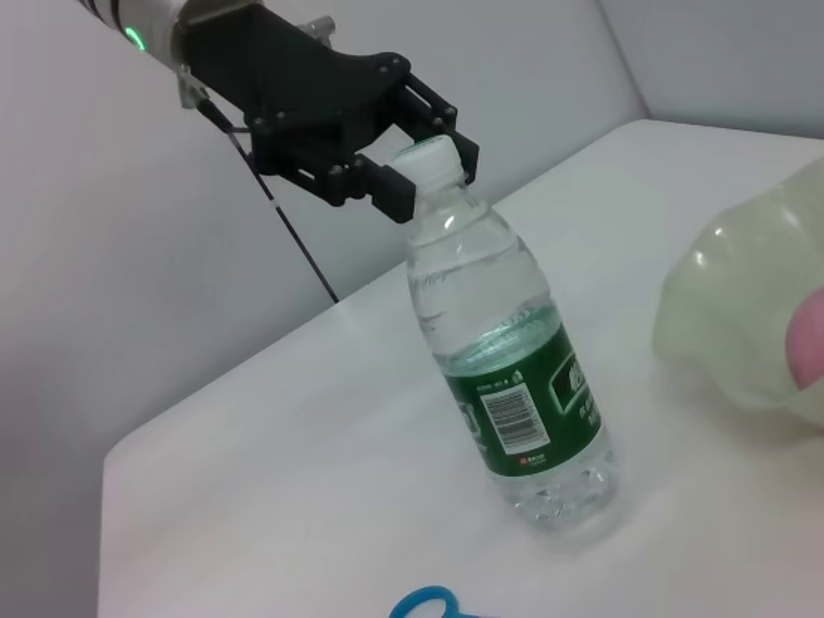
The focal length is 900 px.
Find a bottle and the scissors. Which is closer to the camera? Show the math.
Bottle: at (487, 316), depth ≈ 38.7 cm
Scissors: at (428, 594), depth ≈ 43.7 cm
Compare the depths: 38.7 < 43.7
Closer: bottle
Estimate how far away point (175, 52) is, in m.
0.422
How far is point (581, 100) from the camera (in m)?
0.909
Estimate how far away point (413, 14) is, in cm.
83.6
